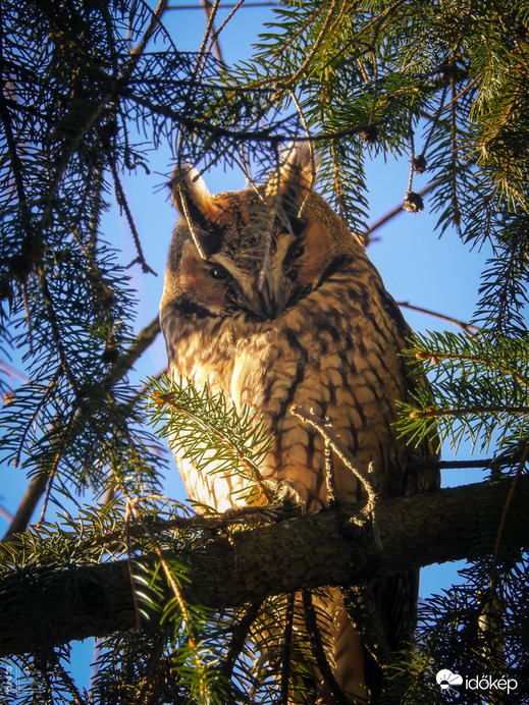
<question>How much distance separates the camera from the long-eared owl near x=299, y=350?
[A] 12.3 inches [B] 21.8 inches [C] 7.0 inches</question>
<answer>B</answer>
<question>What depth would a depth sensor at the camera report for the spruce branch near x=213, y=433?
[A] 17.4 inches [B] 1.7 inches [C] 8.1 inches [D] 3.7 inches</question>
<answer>A</answer>
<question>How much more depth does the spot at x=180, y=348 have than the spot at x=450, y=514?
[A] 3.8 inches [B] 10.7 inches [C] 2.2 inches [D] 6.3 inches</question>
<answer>D</answer>
